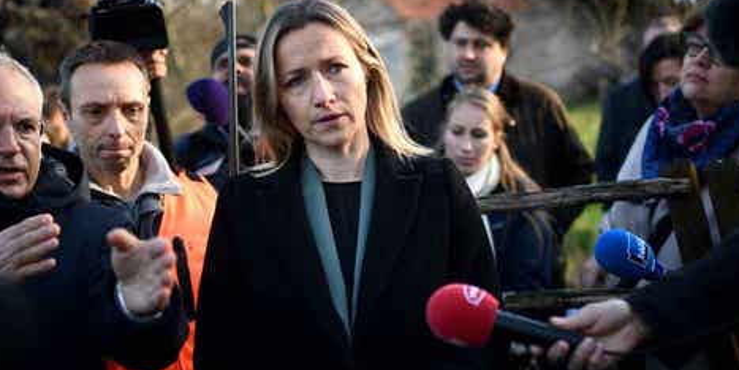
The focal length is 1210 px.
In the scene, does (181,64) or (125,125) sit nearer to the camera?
(125,125)

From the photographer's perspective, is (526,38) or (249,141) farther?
(526,38)

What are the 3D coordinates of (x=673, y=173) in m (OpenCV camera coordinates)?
(1.23, -0.05, 4.93)

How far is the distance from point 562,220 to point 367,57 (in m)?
3.33

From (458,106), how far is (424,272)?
2.76m

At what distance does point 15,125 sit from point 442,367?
5.15 ft

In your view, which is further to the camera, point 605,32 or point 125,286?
point 605,32

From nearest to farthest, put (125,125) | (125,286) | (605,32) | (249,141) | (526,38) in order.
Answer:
(125,286) → (125,125) → (249,141) → (605,32) → (526,38)

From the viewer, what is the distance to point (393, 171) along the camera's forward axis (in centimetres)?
364

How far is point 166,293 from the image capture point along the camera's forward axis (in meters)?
3.13

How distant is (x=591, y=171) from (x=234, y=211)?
4005 mm

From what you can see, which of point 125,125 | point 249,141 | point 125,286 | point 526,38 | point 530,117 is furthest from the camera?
point 526,38

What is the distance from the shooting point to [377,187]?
364 cm

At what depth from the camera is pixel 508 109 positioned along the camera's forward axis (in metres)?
7.15

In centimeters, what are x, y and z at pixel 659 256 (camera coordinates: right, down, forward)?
(118, 29, 493)

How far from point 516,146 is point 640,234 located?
1922 mm

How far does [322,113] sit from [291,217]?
1.14ft

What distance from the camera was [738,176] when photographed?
4643mm

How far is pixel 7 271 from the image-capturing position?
3.24 m

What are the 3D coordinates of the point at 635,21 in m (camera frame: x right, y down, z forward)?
(4.76, -2.93, 21.68)

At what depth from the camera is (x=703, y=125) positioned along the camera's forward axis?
5.02 m

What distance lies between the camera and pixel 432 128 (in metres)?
7.15

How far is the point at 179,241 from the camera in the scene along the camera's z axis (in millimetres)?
3745
